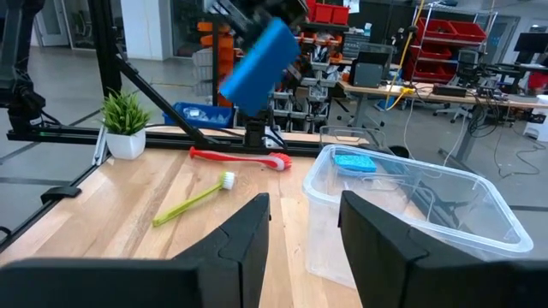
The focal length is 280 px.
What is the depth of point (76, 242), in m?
0.426
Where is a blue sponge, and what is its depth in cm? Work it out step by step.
Position in the image: (356, 162)
Opposite edges: (336, 163), (374, 163)
Size in pixels = 374 - 336 = 38 px
Actual size ≈ 6.7 cm
Depth = focal length × actual size / size in pixels = 280 × 6.7 / 38 = 49.4 cm
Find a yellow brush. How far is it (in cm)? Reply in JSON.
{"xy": [225, 183], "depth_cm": 58.8}
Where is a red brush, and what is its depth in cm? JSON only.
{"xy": [276, 161], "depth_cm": 68.8}
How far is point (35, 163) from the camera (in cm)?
222.6
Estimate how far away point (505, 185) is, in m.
2.587
